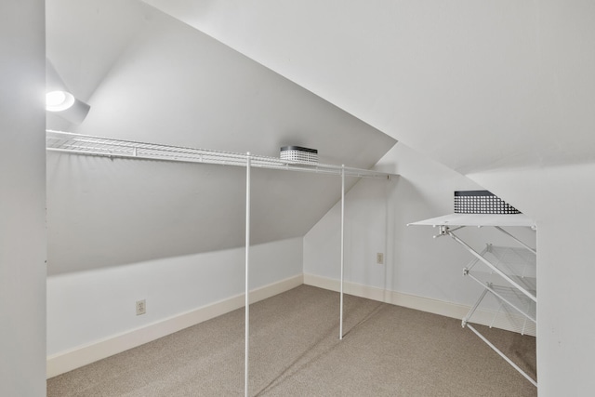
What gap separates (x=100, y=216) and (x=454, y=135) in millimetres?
1937

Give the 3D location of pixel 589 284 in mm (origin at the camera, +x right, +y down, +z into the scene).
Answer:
(1029, 301, 1136)

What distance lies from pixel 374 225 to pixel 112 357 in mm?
2569

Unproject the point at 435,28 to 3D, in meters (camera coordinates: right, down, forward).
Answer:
(0.32, -0.40, 0.76)

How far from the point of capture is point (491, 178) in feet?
4.56

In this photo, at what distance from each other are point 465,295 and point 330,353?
1464 mm

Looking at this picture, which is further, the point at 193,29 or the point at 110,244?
the point at 110,244

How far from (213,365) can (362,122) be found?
2.10m

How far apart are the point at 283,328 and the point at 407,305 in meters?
1.34

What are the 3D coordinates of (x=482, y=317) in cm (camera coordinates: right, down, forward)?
(164, 105, 284)

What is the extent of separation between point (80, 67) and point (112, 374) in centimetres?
180

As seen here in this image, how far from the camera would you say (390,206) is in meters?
3.35

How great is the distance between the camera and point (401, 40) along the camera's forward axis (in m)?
0.82

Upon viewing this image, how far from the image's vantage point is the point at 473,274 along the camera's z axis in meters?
2.87

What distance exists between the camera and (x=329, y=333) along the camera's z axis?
264 centimetres

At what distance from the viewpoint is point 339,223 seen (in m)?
3.73

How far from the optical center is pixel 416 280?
321 cm

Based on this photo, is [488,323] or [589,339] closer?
[589,339]

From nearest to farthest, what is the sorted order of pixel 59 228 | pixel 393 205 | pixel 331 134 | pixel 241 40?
pixel 241 40, pixel 59 228, pixel 331 134, pixel 393 205

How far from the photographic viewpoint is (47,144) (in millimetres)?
1480

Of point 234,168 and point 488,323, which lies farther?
point 488,323

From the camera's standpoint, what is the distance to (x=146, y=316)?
8.09 ft

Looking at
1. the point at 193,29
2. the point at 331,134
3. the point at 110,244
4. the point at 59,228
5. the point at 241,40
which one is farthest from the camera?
the point at 331,134
